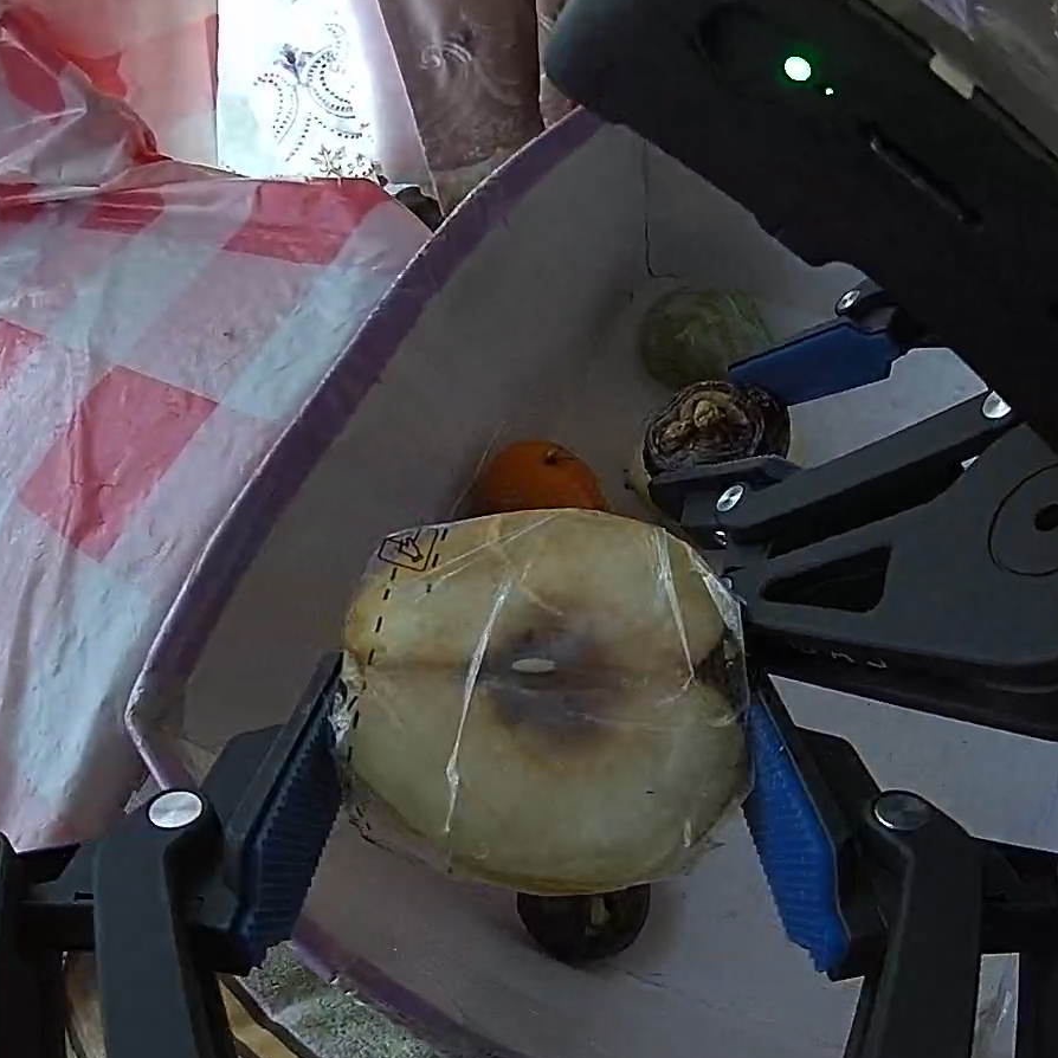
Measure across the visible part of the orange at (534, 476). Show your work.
Physical size ≈ 4.1 cm
Edge pixels: (478, 478), (594, 474)
Apparent size = √((594 - 478)² + (478 - 474)²) = 116 px
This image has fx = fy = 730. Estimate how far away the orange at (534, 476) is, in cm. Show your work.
Distance = focal length × physical size / apparent size = 730 × 4.1 / 116 = 25.8 cm
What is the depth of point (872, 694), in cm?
9.1
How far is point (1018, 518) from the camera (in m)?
0.07
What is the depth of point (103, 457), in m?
0.19
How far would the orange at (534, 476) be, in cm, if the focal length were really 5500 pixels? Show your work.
Distance = focal length × physical size / apparent size = 5500 × 4.1 / 116 = 194.4 cm
